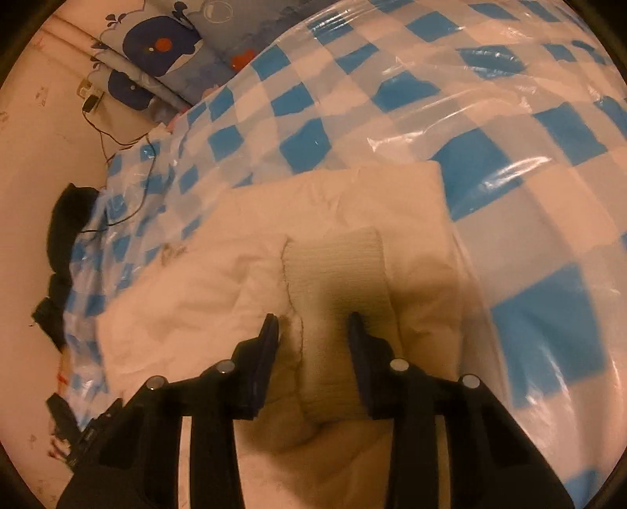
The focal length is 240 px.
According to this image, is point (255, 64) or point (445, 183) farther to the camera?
point (255, 64)

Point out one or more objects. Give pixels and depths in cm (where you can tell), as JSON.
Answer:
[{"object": "checked sheet", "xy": [470, 118], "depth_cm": 13.3}, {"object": "jacket", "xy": [235, 274], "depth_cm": 15.3}, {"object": "black cable", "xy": [125, 144]}]

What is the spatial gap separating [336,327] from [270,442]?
0.075 metres

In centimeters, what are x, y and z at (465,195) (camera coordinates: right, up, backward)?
(9.0, 3.9, -12.2)

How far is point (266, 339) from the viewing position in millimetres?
102

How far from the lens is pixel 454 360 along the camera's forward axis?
0.093 metres

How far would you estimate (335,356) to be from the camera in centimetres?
12.2

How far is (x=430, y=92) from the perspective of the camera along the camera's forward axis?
0.160 m

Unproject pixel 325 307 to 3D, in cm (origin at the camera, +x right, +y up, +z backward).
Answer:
(0.5, -2.6, -13.1)

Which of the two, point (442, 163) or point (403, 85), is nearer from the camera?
point (442, 163)

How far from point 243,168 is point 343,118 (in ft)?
0.473

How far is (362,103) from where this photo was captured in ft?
0.674

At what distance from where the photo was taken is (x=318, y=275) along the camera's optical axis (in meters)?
0.139

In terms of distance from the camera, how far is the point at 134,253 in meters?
0.401

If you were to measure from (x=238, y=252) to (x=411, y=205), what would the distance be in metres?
0.115

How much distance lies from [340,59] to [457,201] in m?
0.264

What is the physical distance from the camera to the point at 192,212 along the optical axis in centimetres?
33.7
